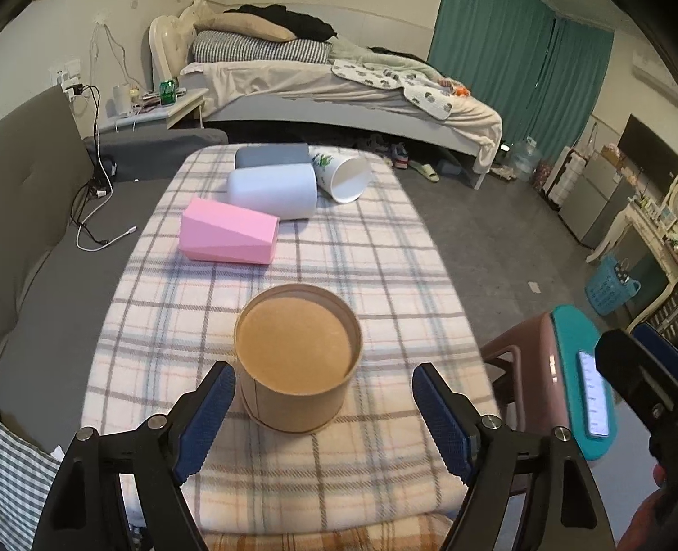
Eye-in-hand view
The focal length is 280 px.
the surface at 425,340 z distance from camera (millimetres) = 267
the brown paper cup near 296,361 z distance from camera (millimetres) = 145
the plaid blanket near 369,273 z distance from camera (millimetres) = 315
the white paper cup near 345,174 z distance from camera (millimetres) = 373
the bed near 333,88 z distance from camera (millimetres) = 1261
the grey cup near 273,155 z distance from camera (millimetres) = 341
